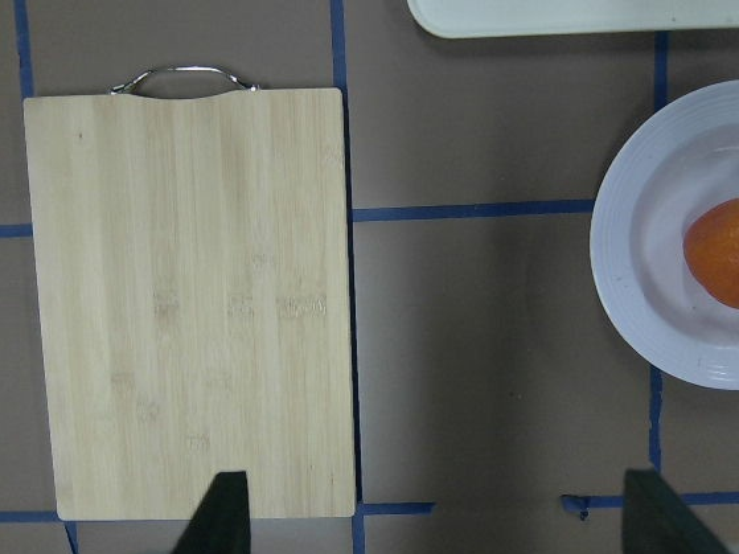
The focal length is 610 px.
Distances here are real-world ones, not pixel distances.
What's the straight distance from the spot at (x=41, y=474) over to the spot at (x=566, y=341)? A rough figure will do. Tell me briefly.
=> Estimated: 0.44 meters.
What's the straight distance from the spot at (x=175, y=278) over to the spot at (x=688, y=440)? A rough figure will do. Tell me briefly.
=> Estimated: 0.42 meters.
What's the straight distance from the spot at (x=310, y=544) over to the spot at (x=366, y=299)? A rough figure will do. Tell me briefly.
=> Estimated: 0.21 meters.
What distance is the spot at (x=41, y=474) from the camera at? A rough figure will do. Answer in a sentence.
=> Its depth is about 0.51 meters.
